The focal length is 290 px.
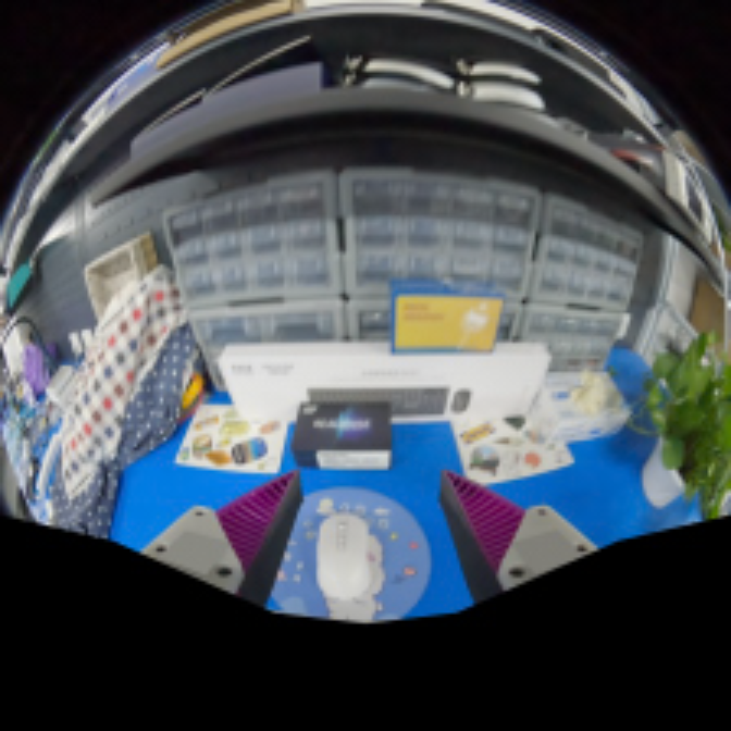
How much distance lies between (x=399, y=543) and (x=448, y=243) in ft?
1.32

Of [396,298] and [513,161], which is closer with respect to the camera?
[396,298]

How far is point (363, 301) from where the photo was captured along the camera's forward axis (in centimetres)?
41.4

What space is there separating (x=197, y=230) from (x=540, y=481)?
0.66 meters

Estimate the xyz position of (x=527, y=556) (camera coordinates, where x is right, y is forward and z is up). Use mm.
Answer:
(51, 63, -61)

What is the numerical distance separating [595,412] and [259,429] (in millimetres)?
598

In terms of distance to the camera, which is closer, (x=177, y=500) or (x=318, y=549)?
(x=318, y=549)

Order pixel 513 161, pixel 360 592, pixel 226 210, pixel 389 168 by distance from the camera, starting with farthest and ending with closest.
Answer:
pixel 513 161
pixel 226 210
pixel 389 168
pixel 360 592

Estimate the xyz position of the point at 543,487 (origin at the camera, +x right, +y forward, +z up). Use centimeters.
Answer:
(27.7, 35.1, -19.3)

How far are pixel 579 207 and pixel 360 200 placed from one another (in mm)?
337

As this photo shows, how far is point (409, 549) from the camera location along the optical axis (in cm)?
30.3

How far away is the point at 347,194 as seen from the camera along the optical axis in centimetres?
31.6

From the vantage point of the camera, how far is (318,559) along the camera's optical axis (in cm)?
29.1

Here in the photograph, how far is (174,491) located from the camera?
356 mm

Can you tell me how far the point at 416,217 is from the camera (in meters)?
0.34

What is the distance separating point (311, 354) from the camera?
406 mm

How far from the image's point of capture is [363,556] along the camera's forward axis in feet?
0.96

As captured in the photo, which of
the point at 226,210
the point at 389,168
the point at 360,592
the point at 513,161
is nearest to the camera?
the point at 360,592

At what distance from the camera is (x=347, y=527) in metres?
0.32

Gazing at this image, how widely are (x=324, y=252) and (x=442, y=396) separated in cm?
27.9

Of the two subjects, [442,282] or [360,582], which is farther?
[442,282]

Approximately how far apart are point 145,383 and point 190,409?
126mm

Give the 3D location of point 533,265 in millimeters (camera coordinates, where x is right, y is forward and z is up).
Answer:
(257, 365, 152)
